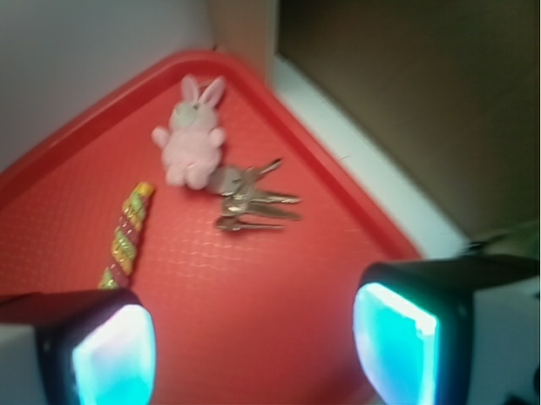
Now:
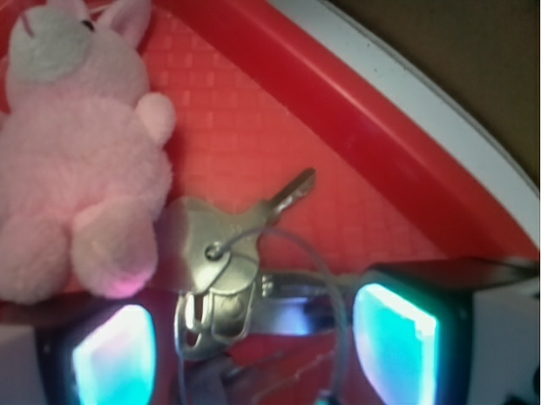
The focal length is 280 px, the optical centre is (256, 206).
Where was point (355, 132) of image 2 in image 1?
[298, 145]
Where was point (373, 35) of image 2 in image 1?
[328, 96]
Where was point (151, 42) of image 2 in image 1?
[222, 99]
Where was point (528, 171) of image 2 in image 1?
[404, 171]
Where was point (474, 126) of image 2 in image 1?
[374, 145]
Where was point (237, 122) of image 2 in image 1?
[253, 137]
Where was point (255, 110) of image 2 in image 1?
[261, 132]
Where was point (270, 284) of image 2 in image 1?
[254, 197]
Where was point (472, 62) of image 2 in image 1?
[368, 114]
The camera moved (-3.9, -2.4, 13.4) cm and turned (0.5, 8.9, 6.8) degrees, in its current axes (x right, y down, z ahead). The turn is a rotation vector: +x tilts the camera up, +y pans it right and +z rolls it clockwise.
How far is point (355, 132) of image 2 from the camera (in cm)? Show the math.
Match in image 1: (298, 145)
Lens distortion: small
Corrected for the turn = (298, 145) rotated by (-0.5, -8.9, -6.8) degrees = (247, 146)
Parallax in x = 247 - 355 = -108 px
Pixels from centre = 247 - 256 = -9 px
Depth = (focal length × move right - pixels from centre × move ahead) / parallax = (280 × (-3.9) - (-9) × 13.4) / (-108) = (-1092 - (-120.6)) / (-108) = -971.4 / (-108) = 9.0 cm
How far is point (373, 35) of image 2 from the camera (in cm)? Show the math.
Match in image 1: (328, 96)
Lens distortion: too large to triangulate
Depth ≈ 11.9 cm
